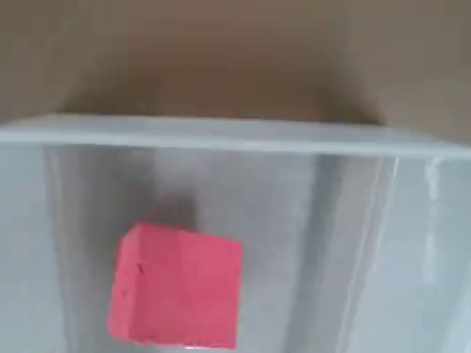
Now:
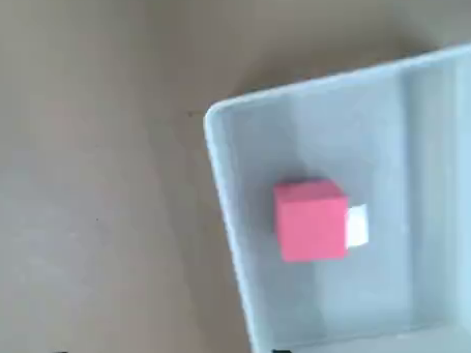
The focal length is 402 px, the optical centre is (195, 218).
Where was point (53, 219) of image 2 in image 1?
out of view
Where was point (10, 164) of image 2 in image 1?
out of view
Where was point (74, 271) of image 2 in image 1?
out of view
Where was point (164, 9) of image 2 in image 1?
out of view
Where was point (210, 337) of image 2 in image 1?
out of view
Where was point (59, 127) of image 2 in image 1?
out of view
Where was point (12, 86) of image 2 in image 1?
out of view
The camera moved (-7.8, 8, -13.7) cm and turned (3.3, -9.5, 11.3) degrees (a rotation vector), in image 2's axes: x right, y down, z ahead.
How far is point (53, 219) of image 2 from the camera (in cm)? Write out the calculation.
Match in image 1: out of view, so can't triangulate
Depth: about 45.5 cm
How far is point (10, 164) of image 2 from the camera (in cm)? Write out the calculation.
Match in image 1: out of view, so can't triangulate
Depth: about 43.6 cm
